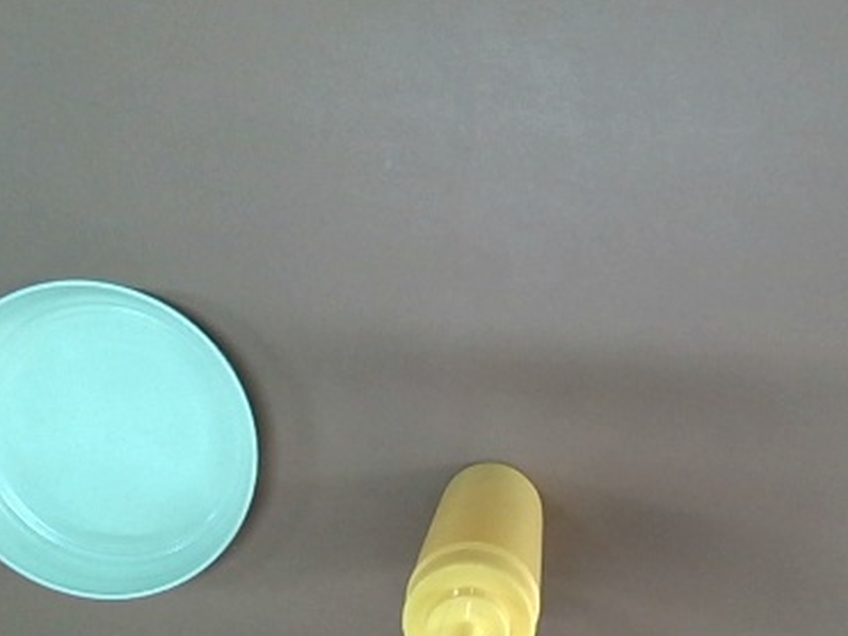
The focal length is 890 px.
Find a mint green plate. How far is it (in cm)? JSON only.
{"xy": [92, 424], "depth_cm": 54.8}
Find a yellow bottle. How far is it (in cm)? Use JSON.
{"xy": [472, 600], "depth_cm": 39.8}
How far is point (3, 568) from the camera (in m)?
0.575
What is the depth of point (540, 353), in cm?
54.4
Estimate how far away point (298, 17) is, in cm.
50.3
